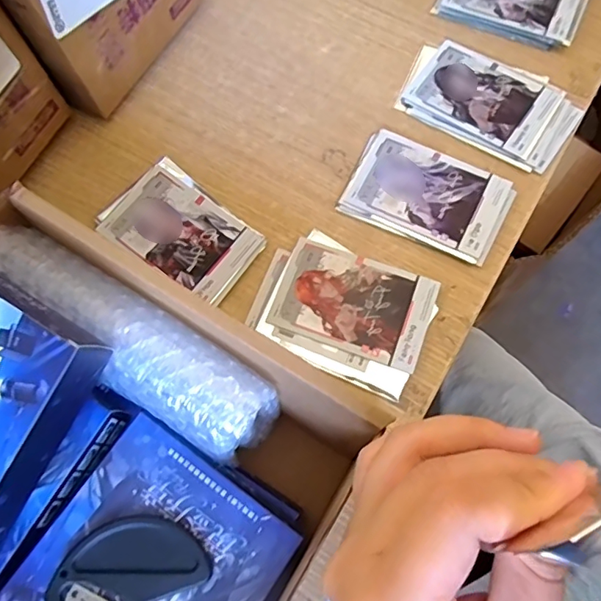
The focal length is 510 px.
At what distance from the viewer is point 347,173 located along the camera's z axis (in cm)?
36.9

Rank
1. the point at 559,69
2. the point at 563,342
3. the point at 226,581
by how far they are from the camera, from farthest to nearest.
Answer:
the point at 563,342, the point at 559,69, the point at 226,581

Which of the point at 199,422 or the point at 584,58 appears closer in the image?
the point at 199,422

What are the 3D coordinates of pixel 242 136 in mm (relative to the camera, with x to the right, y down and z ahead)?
(-43, -124, 384)

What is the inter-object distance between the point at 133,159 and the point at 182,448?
0.228m

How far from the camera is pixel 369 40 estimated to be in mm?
412

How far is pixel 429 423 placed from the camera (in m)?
0.176

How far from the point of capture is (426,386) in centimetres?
31.8

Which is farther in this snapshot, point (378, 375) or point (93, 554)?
point (378, 375)

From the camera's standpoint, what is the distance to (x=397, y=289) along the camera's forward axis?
336 millimetres

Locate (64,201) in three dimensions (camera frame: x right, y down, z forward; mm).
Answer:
(-169, -71, 366)

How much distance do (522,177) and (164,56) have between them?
0.294 metres

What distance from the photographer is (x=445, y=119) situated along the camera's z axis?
1.242 feet

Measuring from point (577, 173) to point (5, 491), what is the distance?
0.735 m

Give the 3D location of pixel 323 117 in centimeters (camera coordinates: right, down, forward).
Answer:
(1.8, -13.9, 38.9)

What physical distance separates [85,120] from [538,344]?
0.975 meters

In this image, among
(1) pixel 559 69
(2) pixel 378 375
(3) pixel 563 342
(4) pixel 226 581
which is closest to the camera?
(4) pixel 226 581

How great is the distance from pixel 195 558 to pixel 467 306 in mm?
220

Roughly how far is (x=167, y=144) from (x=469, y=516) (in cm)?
33.5

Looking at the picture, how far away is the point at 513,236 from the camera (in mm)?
349

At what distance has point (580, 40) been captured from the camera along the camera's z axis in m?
0.400

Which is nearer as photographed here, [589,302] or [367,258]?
[367,258]

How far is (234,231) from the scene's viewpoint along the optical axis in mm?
348
